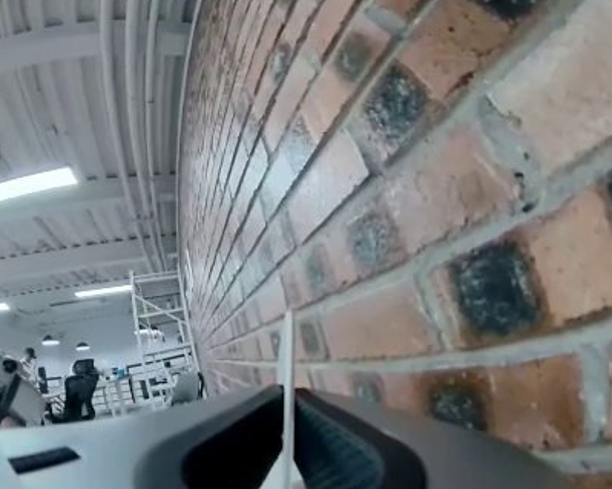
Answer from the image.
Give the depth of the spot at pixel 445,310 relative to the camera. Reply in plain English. I'd say 11.6 centimetres.
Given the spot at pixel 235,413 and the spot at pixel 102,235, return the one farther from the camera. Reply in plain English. The spot at pixel 102,235, I'd say.
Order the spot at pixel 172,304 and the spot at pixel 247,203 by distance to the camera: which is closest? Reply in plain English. The spot at pixel 247,203 is closer.
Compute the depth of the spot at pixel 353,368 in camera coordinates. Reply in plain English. Maybe 18.3 centimetres.
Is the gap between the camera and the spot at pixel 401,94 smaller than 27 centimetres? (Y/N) Y.
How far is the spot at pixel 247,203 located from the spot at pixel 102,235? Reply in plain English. Estimated: 408.8 centimetres.
